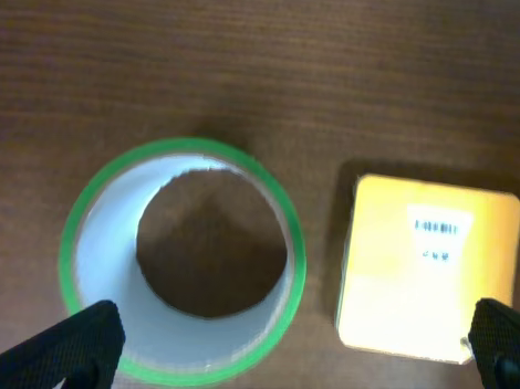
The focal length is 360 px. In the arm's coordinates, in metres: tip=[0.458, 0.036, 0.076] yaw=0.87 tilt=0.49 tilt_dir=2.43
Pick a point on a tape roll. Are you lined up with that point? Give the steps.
Tape roll: pixel (186, 350)
Where the gripper would land: (298, 286)
Error right in the picture ≈ -0.044 m
Error up in the picture ≈ -0.028 m
Picture right, in the arm's axes = (cos(yaw), sin(yaw)) = (cos(0.87), sin(0.87)) = (0.645, 0.764)
Picture up, in the arm's axes = (-sin(yaw), cos(yaw)) = (-0.764, 0.645)
Move = error right × picture right + error up × picture up = -0.044 × (0.645, 0.764) + (-0.028) × (-0.764, 0.645) = (-0.007, -0.052) m
Goal = tip + move = (0.458, 0.036) + (-0.007, -0.052) = (0.451, -0.016) m
Distance to move = √((-0.007)² + (-0.052)²) = 0.052 m
Lined up (within 0.02 m)? 0.052 ≥ 0.02, so no
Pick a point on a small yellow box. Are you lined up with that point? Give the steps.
Small yellow box: pixel (432, 251)
Where the gripper would land: (298, 286)
Error right in the picture ≈ 0.062 m
Error up in the picture ≈ 0.009 m
Picture right, in the arm's axes = (cos(yaw), sin(yaw)) = (cos(0.87), sin(0.87)) = (0.645, 0.764)
Picture up, in the arm's axes = (-sin(yaw), cos(yaw)) = (-0.764, 0.645)
Move = error right × picture right + error up × picture up = 0.062 × (0.645, 0.764) + 0.009 × (-0.764, 0.645) = (0.033, 0.053) m
Goal = tip + move = (0.458, 0.036) + (0.033, 0.053) = (0.491, 0.089) m
Distance to move = √(0.033² + 0.053²) = 0.062 m
Lined up (within 0.02 m)? 0.062 ≥ 0.02, so no
